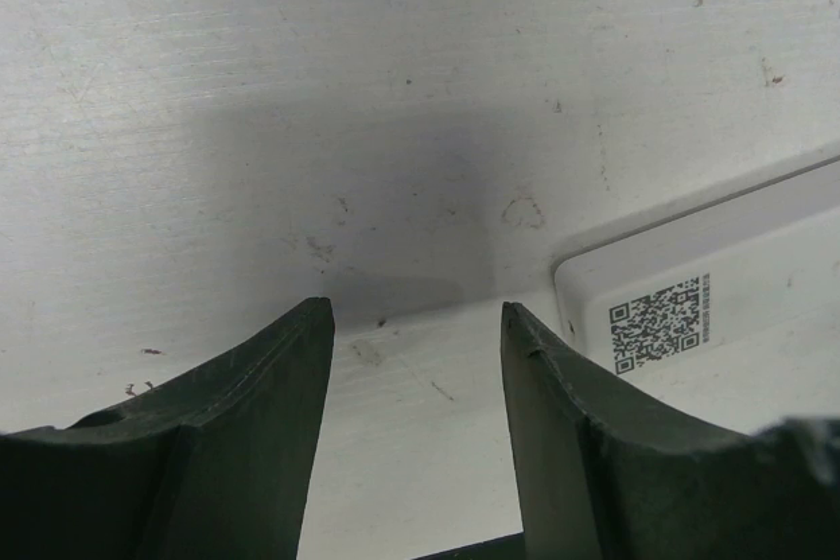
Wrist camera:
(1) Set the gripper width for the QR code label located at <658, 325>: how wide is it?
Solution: 2.8 cm
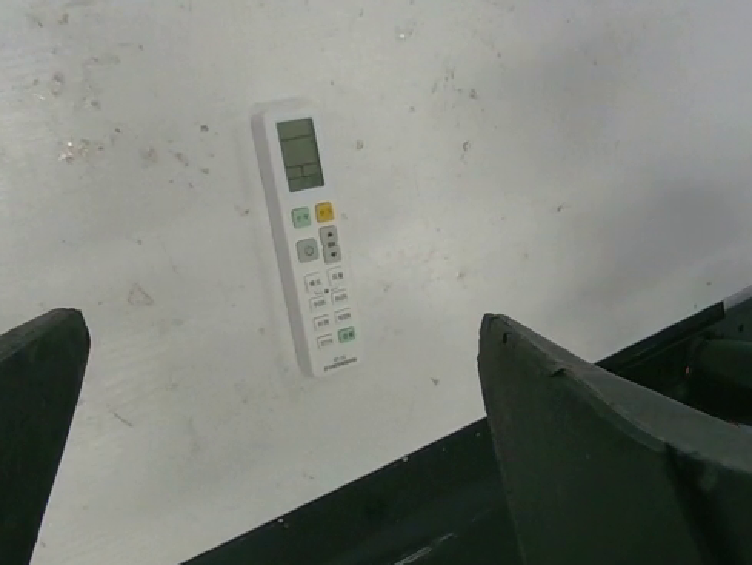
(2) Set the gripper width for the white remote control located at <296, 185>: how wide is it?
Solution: 3.6 cm
